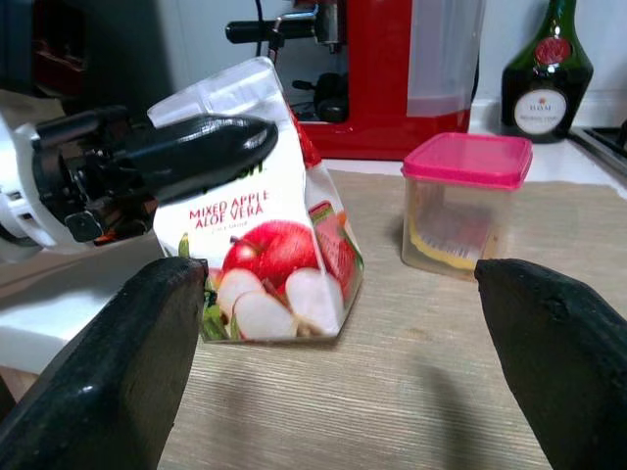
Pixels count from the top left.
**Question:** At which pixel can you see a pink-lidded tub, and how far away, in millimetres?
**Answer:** [463, 206], 218 mm

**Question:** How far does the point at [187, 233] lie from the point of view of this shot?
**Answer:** 170 mm

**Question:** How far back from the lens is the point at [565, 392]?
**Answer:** 67 mm

